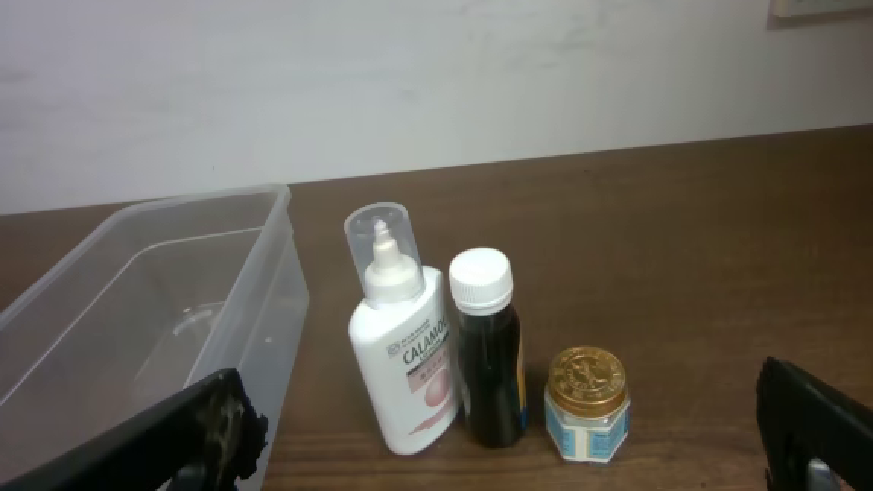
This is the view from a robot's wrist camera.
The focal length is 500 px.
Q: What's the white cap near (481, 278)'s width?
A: 28 mm
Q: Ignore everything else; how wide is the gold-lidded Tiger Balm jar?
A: 41 mm
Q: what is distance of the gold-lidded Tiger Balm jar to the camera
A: 239 mm
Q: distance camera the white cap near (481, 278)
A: 228 mm
